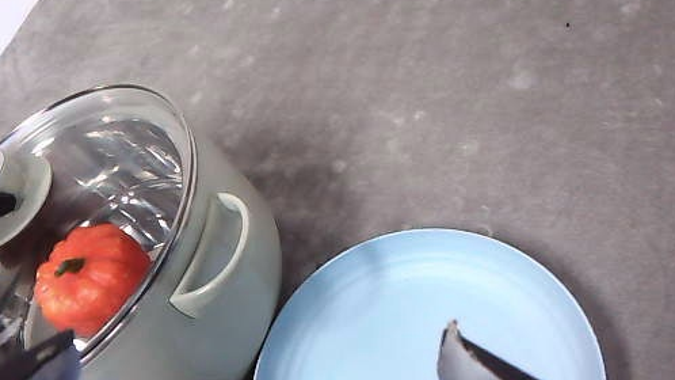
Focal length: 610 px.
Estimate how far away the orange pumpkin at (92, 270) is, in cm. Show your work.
Physical size ≈ 7.8 cm
Opposite edges: (48, 322), (125, 233)
Size in the image = √((125 − 48)² + (322 − 233)²) = 118 px
Depth = focal length × physical size / size in the image = 610 × 7.8 / 118 = 40.3 cm
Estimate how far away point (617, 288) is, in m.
0.343
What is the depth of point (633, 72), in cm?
40.7
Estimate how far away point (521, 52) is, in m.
0.461
